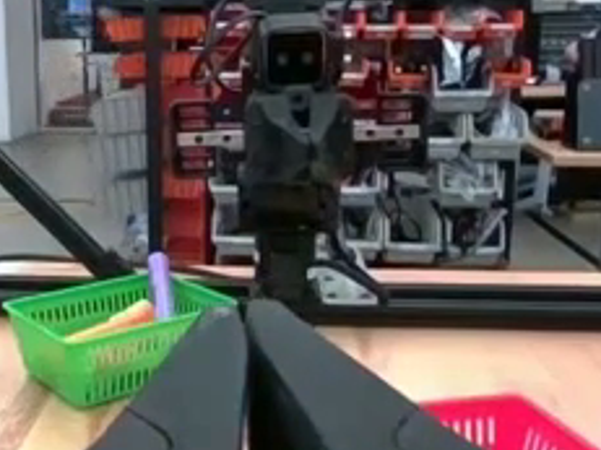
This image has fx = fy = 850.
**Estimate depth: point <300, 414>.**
0.08 m.

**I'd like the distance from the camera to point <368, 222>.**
2.29 m.

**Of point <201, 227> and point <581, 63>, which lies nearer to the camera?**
Point <581, 63>.

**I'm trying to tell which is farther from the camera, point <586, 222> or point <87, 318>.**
Point <586, 222>.

